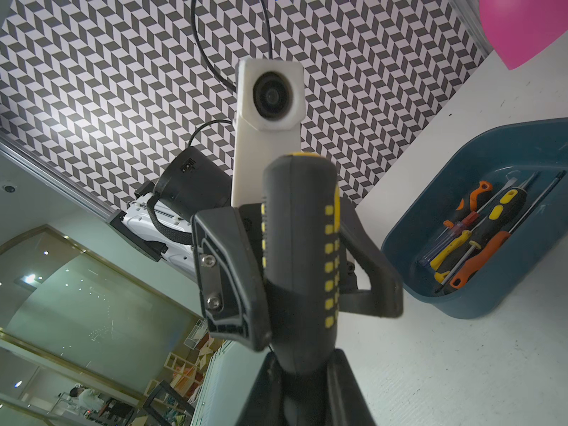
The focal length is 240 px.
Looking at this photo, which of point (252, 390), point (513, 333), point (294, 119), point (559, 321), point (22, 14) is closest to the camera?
point (252, 390)

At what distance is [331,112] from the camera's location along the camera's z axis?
0.600 metres

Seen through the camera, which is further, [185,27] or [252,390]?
[185,27]

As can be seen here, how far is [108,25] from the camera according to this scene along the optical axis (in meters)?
0.518

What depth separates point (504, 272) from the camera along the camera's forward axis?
22.2 cm

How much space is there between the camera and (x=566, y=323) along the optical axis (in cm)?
19.6

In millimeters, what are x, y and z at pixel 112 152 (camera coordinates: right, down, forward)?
(-419, -137, 596)

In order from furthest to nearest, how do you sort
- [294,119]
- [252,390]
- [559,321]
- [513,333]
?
[513,333] → [559,321] → [294,119] → [252,390]

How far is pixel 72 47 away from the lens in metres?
0.524

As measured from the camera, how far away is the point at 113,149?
0.593m

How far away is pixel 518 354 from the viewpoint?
208 mm

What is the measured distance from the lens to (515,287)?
0.785 ft

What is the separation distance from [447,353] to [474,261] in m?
0.104

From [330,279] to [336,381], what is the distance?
27 millimetres

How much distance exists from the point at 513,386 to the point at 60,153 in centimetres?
87.8

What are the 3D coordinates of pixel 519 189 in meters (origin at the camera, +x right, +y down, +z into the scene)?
(0.283, -0.027, 0.279)

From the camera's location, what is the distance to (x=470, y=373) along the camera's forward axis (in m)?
0.228

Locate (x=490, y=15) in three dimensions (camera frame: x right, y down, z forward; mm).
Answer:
(234, -211, 272)

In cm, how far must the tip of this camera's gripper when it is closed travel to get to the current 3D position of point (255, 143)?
10.5

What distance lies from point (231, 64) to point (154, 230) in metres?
0.393

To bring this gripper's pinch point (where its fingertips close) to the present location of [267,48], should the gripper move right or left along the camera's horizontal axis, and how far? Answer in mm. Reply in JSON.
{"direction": "left", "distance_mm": 39}

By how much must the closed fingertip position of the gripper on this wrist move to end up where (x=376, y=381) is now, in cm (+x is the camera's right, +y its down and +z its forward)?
(11.8, 15.1, 20.7)

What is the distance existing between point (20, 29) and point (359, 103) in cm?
74.1

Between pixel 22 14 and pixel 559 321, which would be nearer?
pixel 559 321

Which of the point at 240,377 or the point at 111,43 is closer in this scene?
the point at 240,377

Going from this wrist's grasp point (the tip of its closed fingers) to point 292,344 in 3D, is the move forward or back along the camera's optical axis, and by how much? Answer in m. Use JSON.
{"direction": "back", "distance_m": 0.028}

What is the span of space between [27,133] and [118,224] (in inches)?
15.63
